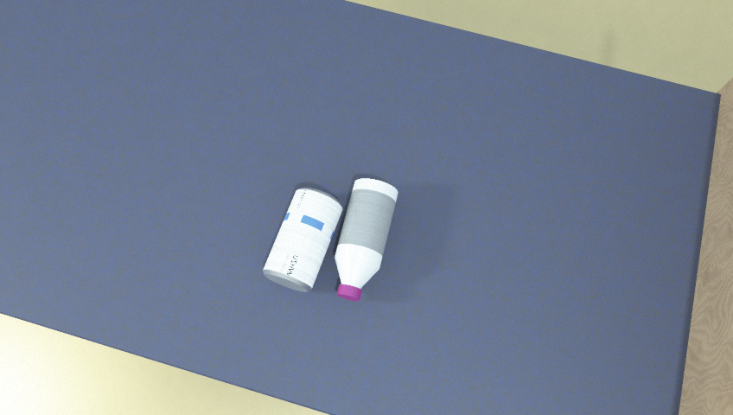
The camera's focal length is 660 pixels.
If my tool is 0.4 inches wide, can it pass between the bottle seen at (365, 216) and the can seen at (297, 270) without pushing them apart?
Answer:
no
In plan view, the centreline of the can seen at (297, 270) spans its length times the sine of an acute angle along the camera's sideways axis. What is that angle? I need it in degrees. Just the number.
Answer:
19
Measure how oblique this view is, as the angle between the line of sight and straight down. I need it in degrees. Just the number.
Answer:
19
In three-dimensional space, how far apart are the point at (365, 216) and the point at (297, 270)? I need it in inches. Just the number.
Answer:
4.3
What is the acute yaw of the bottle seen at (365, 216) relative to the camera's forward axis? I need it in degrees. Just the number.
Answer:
13
